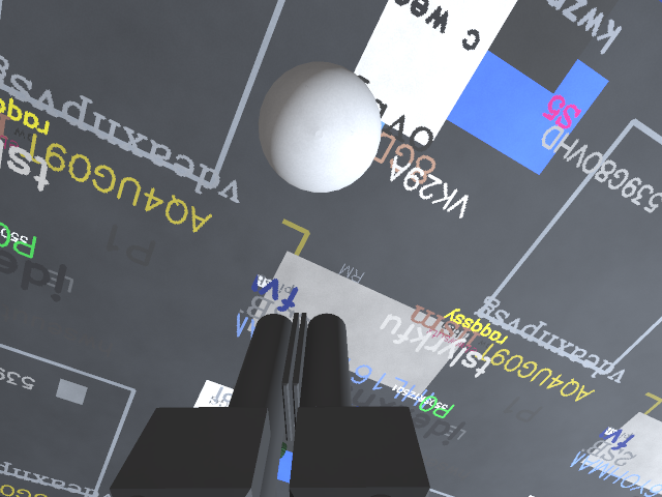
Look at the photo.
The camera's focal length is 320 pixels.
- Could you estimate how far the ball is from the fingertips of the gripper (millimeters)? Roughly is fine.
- about 82 millimetres
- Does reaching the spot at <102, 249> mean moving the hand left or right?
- left
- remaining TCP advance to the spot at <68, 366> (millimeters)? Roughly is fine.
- about 101 millimetres
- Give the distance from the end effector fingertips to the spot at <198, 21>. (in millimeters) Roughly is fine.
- about 167 millimetres
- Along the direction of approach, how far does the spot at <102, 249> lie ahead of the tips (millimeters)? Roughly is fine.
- about 104 millimetres
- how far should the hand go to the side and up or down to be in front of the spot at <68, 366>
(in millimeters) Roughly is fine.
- 189 millimetres to the left; 107 millimetres down
